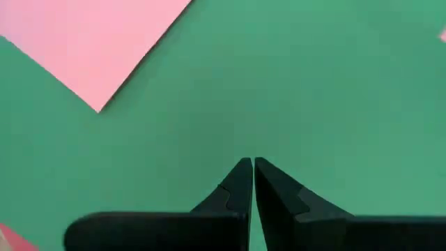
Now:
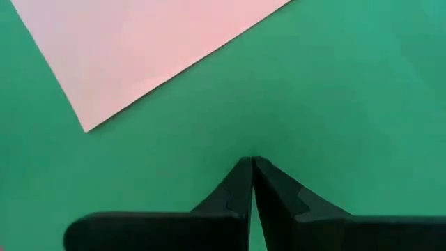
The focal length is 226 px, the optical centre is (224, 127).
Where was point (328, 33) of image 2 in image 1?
out of view
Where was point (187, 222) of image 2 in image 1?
on the gripper
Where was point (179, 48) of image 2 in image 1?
out of view
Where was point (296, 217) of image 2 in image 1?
on the gripper
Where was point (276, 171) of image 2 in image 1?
on the gripper
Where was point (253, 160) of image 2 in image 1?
on the gripper
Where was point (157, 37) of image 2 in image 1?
out of view
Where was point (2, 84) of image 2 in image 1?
out of view
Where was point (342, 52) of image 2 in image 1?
out of view
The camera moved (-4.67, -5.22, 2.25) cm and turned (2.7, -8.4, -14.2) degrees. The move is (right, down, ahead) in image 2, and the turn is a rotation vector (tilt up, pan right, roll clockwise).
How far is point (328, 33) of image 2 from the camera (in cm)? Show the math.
Same point in image 1: out of view, so can't triangulate
Depth ≈ 10.5 cm
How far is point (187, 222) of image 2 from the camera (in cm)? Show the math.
Same point in image 1: it moves with the camera, so can't triangulate
Depth ≈ 3.4 cm
